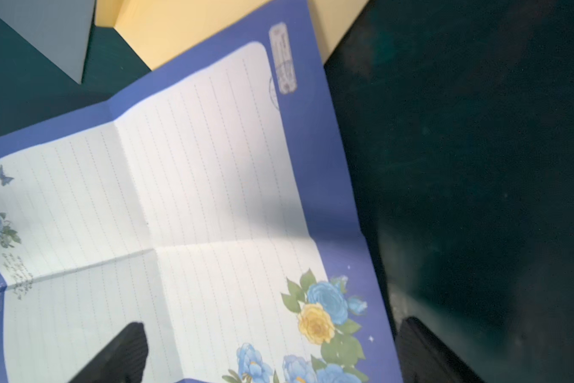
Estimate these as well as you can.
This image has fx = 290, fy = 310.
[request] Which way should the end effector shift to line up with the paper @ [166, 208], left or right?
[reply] Left.
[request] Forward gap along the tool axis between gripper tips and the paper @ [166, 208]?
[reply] 7.5 centimetres.
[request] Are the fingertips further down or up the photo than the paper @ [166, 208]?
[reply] Down.
